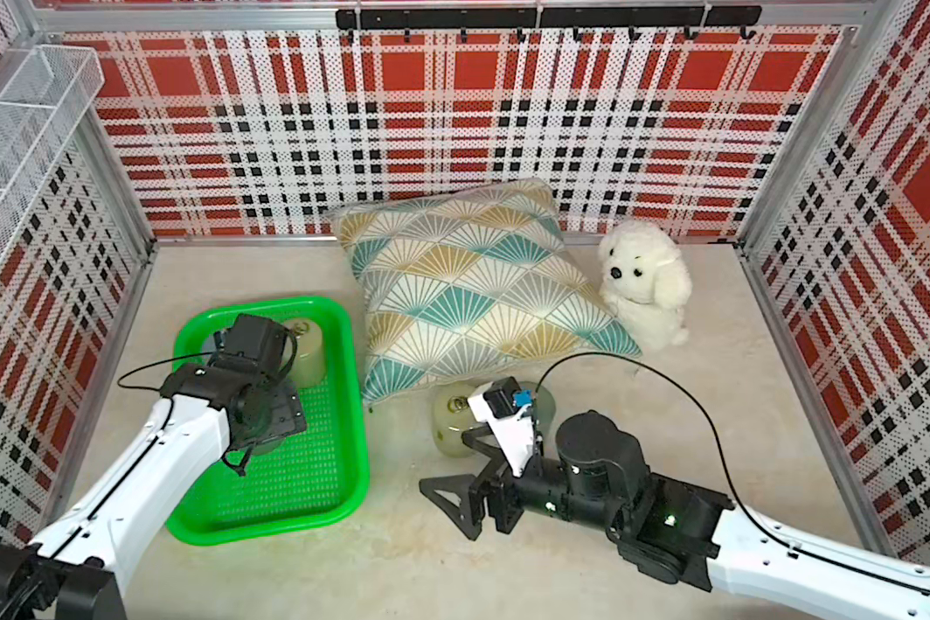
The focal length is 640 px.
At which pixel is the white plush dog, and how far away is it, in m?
(645, 276), 0.937 m
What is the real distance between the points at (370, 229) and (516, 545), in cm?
53.7
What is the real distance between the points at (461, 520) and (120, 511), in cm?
32.0
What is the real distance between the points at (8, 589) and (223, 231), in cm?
94.3
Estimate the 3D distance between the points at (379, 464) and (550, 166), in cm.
62.2
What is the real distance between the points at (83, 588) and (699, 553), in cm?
46.5
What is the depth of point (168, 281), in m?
1.188
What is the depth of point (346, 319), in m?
1.008
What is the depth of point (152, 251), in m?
1.260
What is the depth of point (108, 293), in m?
1.172
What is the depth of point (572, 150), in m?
1.151
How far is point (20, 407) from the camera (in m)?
0.906
